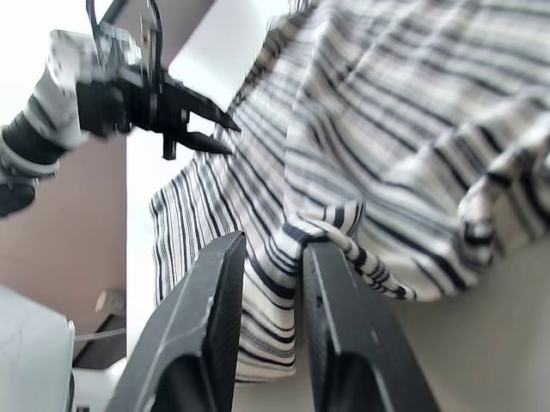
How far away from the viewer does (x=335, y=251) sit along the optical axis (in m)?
0.08

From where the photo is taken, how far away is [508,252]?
101mm

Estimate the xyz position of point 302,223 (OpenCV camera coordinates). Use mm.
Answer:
(11, 1, 97)

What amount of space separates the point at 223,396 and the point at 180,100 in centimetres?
25.3

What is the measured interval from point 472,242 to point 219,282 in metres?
0.10

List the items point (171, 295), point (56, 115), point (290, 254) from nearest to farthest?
point (171, 295), point (290, 254), point (56, 115)

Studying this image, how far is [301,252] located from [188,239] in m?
0.22

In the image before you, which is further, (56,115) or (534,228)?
(56,115)

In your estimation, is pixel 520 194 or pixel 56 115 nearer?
pixel 520 194

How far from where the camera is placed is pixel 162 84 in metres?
0.24

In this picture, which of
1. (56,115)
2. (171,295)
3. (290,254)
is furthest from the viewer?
(56,115)

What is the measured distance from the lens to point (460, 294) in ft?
0.34

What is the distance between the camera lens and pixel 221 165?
306 mm

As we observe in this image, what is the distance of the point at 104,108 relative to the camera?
0.737 ft

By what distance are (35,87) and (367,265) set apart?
0.34m

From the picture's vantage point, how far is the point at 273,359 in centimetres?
12.3

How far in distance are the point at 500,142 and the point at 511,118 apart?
1.2 centimetres

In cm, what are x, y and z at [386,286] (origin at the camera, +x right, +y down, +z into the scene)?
(4.6, 2.6, 10.5)

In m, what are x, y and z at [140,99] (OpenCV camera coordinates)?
(-0.122, -0.113, 0.241)

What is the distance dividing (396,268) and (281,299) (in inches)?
1.97

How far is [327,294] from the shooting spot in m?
0.06

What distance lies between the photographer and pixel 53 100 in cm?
25.0
